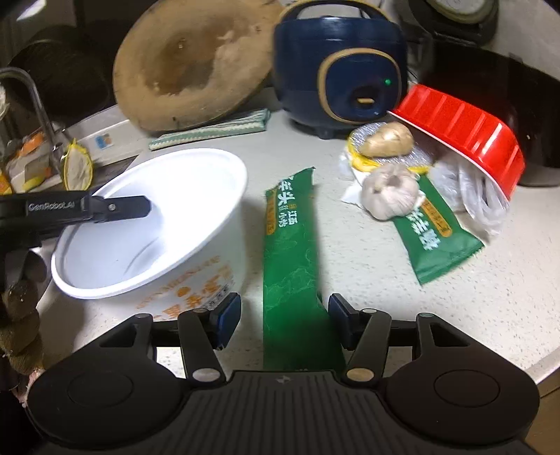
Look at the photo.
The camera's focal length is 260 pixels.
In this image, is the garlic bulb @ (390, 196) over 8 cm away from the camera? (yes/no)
Yes.
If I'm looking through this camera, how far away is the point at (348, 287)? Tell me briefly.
It's roughly 18.0 cm from the lens.
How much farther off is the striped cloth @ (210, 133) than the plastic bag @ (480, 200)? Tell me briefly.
24.8 cm, approximately.
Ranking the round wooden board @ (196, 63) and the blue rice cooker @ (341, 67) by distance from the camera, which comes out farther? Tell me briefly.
The round wooden board, I'd say.
